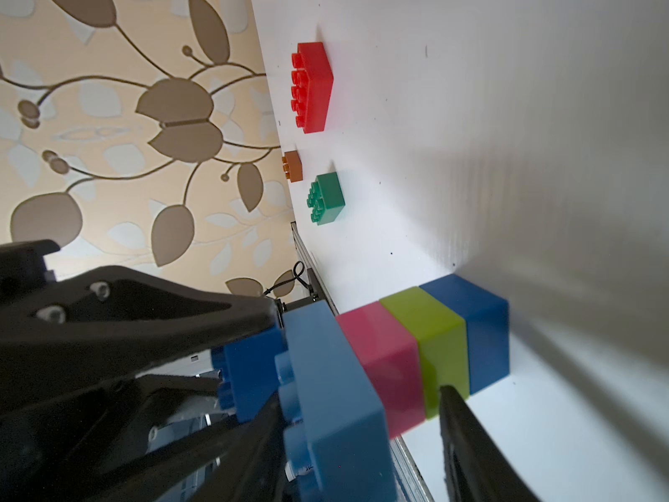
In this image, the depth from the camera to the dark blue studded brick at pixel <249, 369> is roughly 12.0 centimetres.
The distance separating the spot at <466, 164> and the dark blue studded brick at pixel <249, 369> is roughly 11.1 centimetres.
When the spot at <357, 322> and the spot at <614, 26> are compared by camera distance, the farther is the spot at <357, 322>.
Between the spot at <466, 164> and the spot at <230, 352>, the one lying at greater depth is the spot at <230, 352>.
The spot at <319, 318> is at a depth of 11.1 centimetres.
